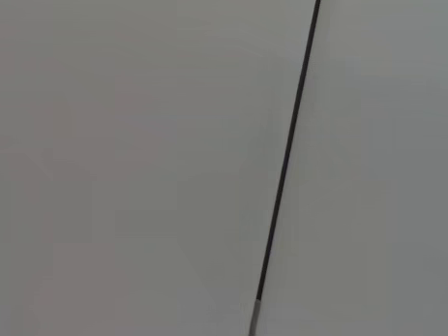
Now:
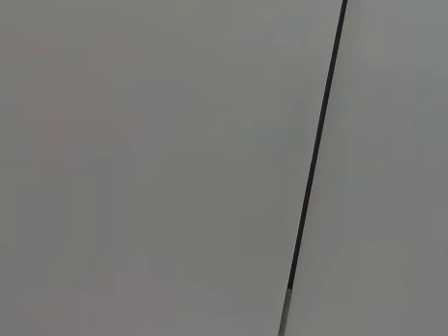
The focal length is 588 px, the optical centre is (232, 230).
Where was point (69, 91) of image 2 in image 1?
[22, 85]
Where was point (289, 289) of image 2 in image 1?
[258, 300]
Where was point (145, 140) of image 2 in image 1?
[105, 140]
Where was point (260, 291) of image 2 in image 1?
[227, 303]
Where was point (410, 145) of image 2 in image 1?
[386, 151]
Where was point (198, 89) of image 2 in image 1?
[163, 86]
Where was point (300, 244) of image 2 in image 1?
[270, 253]
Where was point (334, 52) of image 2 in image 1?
[307, 51]
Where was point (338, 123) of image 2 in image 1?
[311, 126]
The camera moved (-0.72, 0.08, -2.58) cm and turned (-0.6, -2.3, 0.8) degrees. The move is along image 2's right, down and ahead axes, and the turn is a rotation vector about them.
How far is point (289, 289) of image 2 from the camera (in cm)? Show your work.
In image 1: (258, 300)
Lens distortion: small
Without the rotation = (258, 300) rotated by (0.6, 2.3, -0.8) degrees = (283, 293)
Shift in x = 283 - 289 = -6 px, too small to triangulate
Depth ≈ 44.7 cm
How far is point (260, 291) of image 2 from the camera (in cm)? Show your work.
In image 1: (227, 303)
Lens distortion: small
Without the rotation = (227, 303) rotated by (0.6, 2.3, -0.8) degrees = (252, 297)
Shift in x = 252 - 260 = -8 px, too small to triangulate
Depth ≈ 44.5 cm
